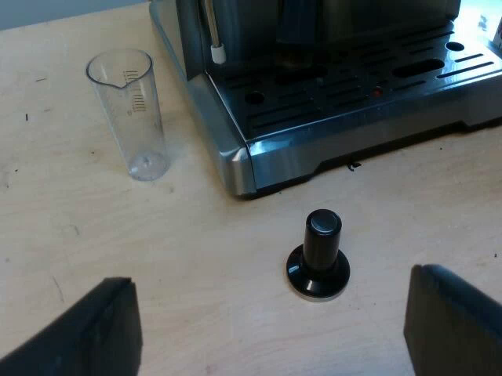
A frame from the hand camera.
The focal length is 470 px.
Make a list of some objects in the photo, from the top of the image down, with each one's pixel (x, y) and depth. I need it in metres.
1. clear plastic measuring cup: [123, 80]; 0.405 m
2. silver espresso machine: [280, 92]; 0.443 m
3. black coffee tamper: [317, 269]; 0.353 m

